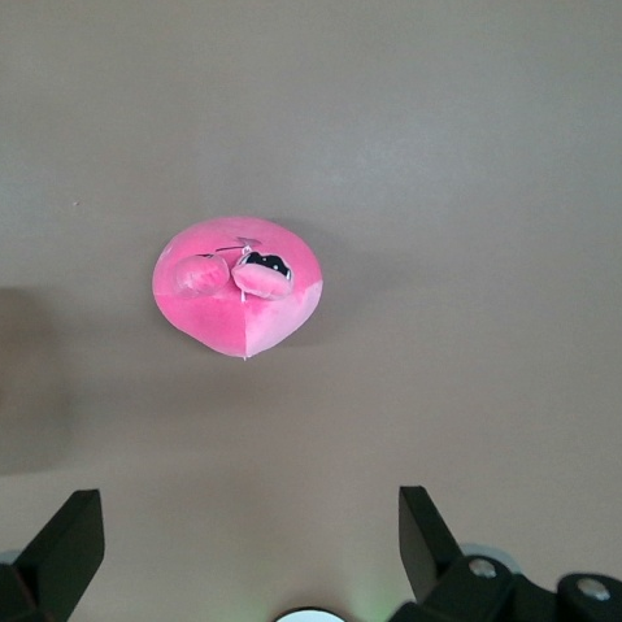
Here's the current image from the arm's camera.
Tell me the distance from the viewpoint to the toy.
46.7cm.
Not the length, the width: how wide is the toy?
17.0cm.
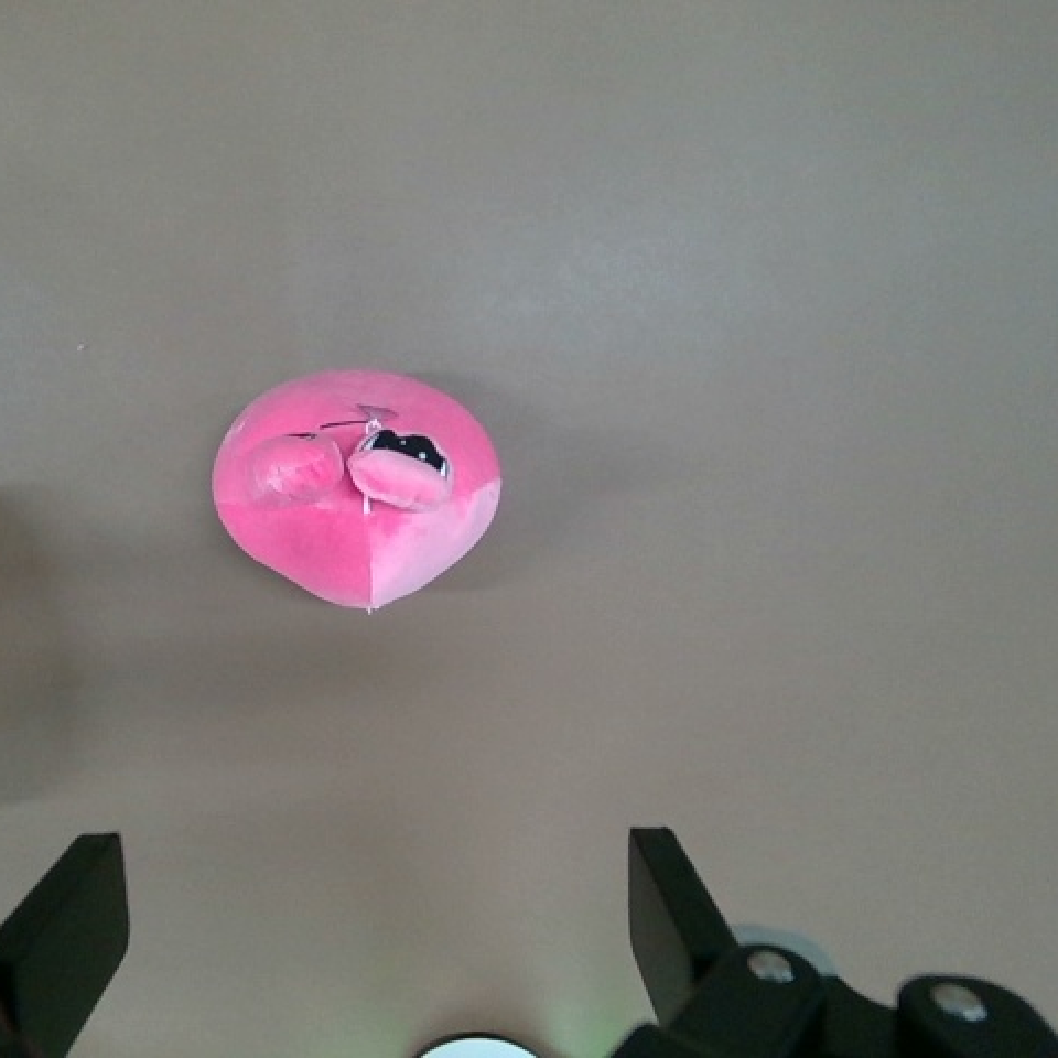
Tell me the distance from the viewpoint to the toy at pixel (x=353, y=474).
46.8cm.
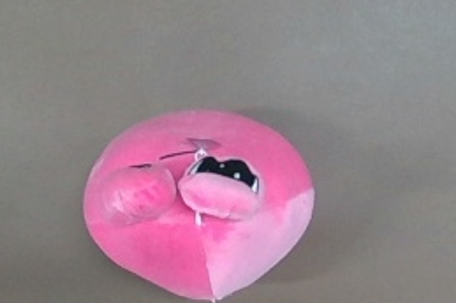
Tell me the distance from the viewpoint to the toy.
46.3cm.
